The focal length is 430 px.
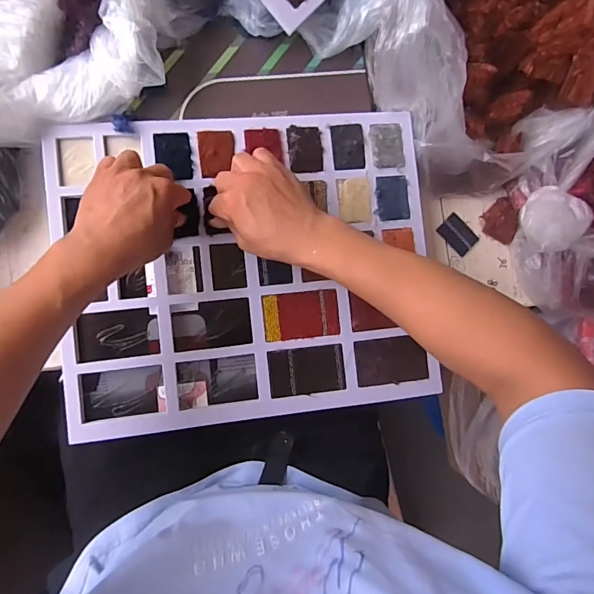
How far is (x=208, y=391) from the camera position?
1.645ft

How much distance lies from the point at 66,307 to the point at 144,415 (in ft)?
0.620

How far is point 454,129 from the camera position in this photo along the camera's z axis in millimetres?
500

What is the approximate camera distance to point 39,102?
1.498 feet

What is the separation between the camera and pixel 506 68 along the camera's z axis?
1.724 feet

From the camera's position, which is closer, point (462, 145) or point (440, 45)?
point (440, 45)

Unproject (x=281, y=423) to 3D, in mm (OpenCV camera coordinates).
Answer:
(-18, 148, 508)

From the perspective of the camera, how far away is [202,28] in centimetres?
51.7

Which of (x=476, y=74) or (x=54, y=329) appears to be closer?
(x=54, y=329)

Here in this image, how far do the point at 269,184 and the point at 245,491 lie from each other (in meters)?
0.314

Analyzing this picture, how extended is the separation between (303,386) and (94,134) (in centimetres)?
37.0

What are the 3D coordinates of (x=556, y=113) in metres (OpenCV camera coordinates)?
(0.327, -0.231, 0.546)

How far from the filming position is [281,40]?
0.518 m

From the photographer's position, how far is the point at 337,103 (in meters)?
0.564

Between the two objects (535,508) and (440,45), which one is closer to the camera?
(535,508)

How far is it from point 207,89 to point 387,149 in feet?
0.750

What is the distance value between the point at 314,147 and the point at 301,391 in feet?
0.949

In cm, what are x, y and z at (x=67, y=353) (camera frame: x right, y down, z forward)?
(-24.9, 6.2, 47.0)

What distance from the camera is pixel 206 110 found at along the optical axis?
52.3 cm

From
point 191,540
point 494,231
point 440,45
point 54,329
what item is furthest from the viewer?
point 494,231

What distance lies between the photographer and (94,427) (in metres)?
0.477

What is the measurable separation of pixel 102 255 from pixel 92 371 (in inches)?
6.95

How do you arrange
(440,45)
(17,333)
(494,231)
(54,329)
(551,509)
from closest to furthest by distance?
(551,509), (17,333), (54,329), (440,45), (494,231)
